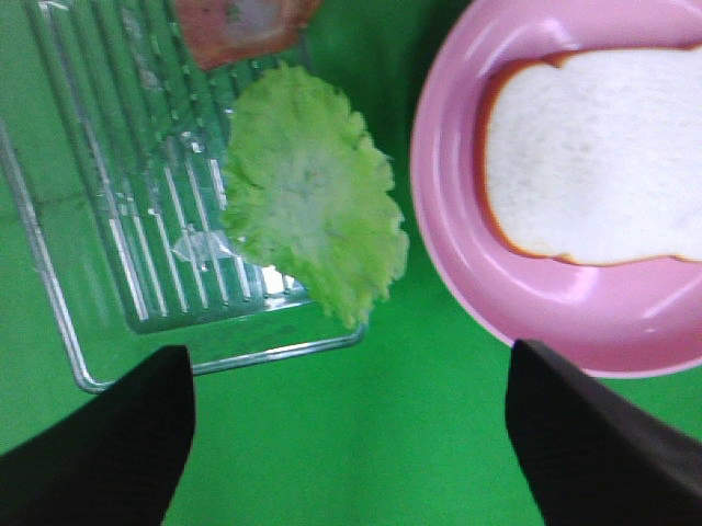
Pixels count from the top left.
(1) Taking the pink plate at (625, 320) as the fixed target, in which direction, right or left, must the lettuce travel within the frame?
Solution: Right
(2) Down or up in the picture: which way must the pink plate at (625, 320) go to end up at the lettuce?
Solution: Up
